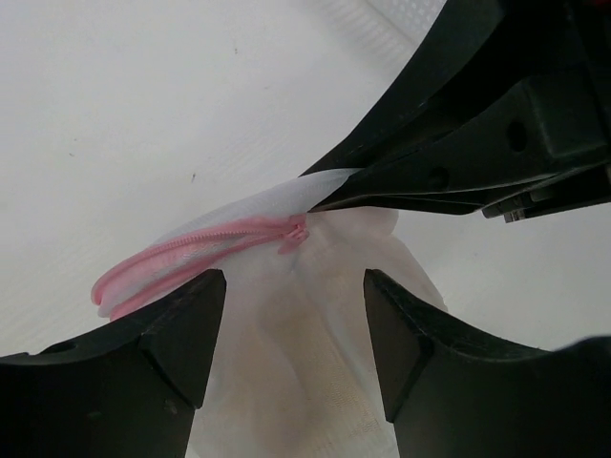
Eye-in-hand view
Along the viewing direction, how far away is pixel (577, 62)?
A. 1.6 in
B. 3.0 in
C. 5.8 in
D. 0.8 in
B. 3.0 in
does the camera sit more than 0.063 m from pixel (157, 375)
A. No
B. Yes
B. Yes
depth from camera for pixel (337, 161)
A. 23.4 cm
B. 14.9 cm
B. 14.9 cm
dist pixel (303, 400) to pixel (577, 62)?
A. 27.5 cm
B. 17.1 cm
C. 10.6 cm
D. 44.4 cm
A. 27.5 cm
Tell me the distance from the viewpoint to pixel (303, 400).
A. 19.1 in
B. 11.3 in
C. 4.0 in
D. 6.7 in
B. 11.3 in
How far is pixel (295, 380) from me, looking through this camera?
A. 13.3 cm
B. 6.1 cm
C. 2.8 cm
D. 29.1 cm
D. 29.1 cm
